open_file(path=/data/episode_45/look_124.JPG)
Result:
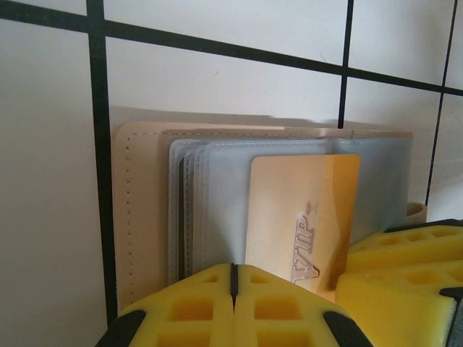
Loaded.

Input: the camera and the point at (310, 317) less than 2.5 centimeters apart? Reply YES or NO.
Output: NO
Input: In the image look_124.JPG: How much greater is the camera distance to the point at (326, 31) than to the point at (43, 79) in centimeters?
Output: 4.8 centimeters
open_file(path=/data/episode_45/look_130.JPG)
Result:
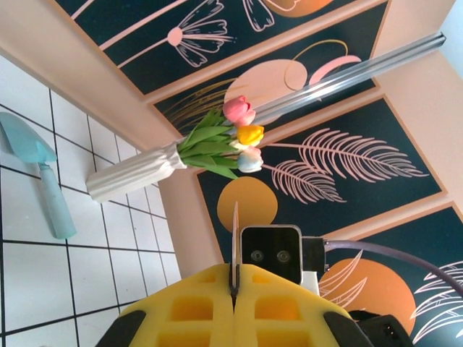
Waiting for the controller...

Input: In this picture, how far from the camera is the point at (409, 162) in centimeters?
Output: 78.1 centimeters
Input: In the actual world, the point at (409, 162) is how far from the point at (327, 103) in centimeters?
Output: 29.0 centimeters
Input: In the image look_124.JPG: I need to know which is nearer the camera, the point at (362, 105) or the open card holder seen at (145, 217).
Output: the open card holder seen at (145, 217)
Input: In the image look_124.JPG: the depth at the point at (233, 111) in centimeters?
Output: 9.6 centimeters
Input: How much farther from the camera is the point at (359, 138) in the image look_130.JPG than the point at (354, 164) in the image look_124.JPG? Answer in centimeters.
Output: 71.5 centimeters
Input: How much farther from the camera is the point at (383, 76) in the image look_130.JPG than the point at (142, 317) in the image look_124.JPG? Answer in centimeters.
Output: 81.3 centimeters
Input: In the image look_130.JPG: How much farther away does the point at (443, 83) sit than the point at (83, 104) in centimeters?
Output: 21.0 centimeters
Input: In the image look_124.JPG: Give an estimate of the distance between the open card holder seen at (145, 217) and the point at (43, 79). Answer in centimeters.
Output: 4.3 centimeters
